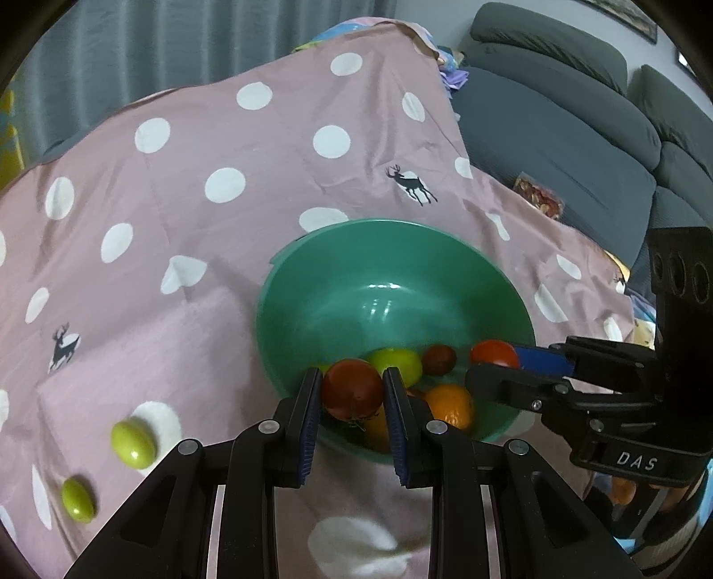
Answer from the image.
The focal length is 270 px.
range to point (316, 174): 41.9 cm
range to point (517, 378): 10.7 cm
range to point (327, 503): 14.3 cm
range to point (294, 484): 6.6 cm
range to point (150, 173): 32.0 cm
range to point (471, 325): 25.3 cm
